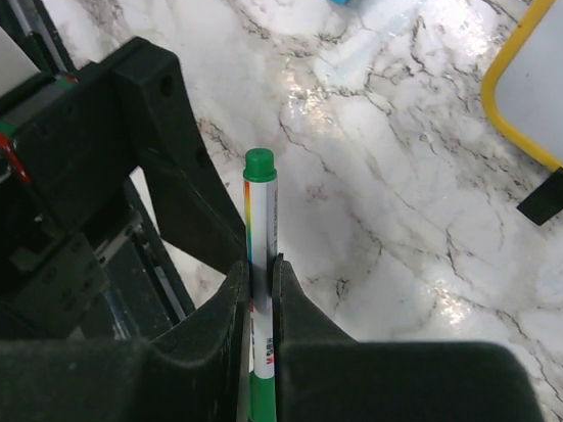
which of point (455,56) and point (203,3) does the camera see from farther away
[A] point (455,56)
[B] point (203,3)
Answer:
[B]
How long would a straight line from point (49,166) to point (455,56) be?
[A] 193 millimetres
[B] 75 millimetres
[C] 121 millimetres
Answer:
[A]
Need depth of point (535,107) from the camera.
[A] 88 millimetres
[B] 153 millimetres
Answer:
[B]
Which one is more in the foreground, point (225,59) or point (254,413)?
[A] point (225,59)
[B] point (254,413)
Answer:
[B]
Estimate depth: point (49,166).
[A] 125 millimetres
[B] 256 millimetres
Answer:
[A]
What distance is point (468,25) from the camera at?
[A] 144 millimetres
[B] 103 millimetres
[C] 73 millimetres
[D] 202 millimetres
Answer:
[D]
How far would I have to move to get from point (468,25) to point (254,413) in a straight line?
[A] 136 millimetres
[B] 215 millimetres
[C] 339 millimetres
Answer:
[B]
